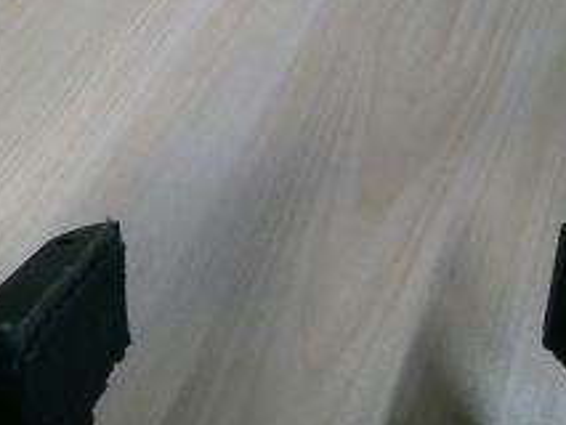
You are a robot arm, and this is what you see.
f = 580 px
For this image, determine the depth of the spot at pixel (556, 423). I'd say 11.6 cm.
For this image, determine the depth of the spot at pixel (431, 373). I'd say 12.1 cm.
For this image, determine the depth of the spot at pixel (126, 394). I'd say 11.9 cm.
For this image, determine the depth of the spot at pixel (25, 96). I'd say 15.7 cm.
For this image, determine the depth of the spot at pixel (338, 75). I'd say 16.2 cm.
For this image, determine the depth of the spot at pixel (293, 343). I'd say 12.4 cm.
